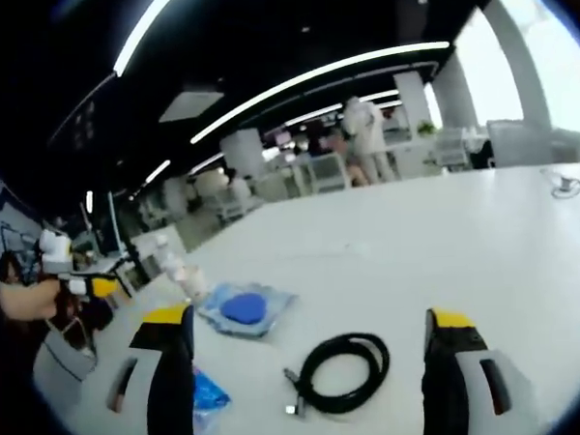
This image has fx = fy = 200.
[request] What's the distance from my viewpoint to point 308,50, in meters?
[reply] 2.679
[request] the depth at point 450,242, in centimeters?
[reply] 32.2
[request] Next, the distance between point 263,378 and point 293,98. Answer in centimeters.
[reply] 559.7
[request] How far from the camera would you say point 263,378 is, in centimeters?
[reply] 20.5
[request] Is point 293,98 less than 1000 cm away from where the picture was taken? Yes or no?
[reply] yes
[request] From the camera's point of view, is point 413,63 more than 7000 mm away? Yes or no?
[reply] no
